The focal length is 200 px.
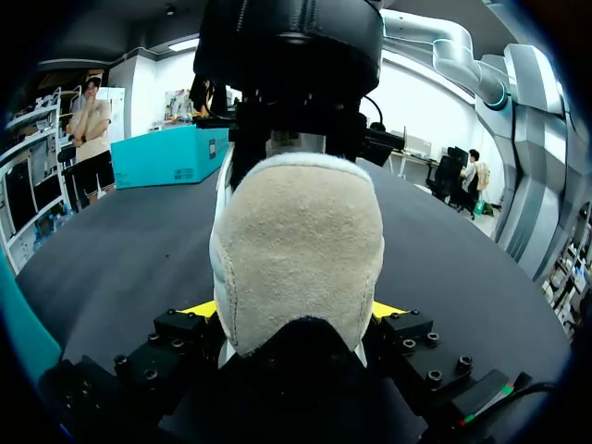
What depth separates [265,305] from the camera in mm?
65

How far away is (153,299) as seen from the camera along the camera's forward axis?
129mm

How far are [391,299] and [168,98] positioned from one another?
3.946 m

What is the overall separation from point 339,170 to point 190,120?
138.92 inches

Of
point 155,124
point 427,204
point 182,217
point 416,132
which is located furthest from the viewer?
point 416,132

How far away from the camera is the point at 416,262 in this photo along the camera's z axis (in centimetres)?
20.2

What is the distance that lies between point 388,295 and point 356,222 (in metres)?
0.129

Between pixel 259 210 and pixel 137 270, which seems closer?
pixel 259 210

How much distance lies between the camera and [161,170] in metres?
0.386

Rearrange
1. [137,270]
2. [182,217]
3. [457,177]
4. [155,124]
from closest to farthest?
[137,270], [182,217], [457,177], [155,124]

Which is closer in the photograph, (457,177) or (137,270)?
(137,270)

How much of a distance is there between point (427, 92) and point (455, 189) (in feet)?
6.469

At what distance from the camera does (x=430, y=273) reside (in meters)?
0.184

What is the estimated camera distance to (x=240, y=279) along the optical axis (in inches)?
2.61

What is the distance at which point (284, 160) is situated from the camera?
0.218 ft

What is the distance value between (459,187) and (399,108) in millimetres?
1748

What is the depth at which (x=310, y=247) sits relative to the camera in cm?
6.6

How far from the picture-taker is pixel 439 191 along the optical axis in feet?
8.298

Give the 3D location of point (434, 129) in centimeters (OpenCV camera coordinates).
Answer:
(278.4, -192.8, 280.1)

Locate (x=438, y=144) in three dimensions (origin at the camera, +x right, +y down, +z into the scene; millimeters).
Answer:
(2954, -1677, 2934)

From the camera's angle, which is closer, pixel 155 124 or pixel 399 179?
pixel 399 179

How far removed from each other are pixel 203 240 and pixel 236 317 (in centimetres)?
17.2

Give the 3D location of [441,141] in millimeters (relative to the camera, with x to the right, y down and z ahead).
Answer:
(3036, -1748, 2904)
